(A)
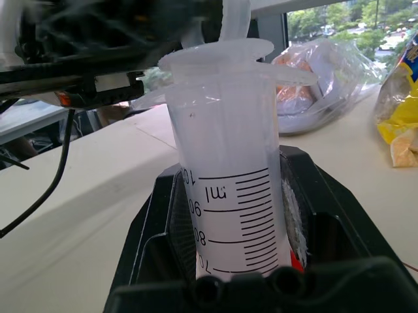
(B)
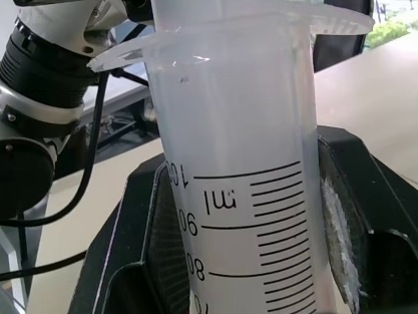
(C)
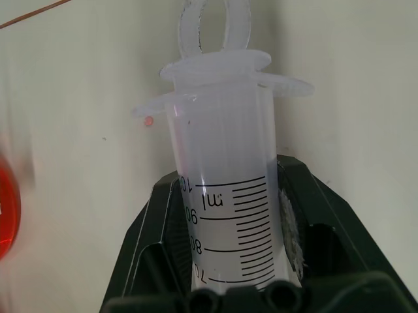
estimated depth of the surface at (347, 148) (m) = 0.10
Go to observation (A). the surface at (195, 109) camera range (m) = 0.07
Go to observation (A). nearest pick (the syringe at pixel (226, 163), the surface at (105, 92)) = syringe at pixel (226, 163)
